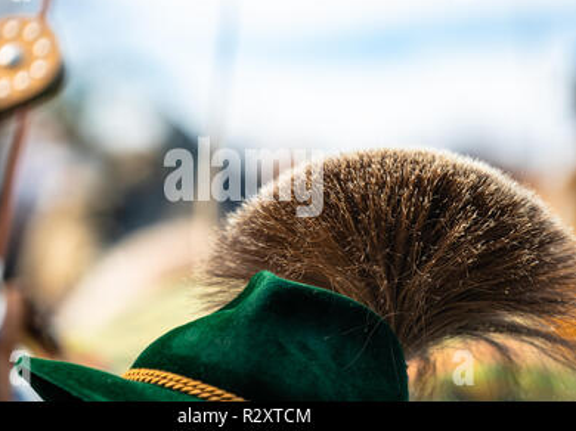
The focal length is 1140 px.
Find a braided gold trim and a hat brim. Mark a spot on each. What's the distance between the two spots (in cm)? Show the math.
Braided gold trim: pixel (180, 384), depth: about 71.6 cm
Hat brim: pixel (89, 384), depth: about 70.4 cm
Difference in the image plane: about 5.6 cm
Depth difference = 71.6 - 70.4 = 1.2 cm
Total distance = sqrt(difference in the image plane^2 + depth difference^2) = sqrt(5.6^2 + 1.2^2) = 5.7 cm
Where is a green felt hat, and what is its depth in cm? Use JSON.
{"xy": [250, 354], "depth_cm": 71.5}
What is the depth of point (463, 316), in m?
0.81
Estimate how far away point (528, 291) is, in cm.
80.6
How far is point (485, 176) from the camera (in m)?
0.82
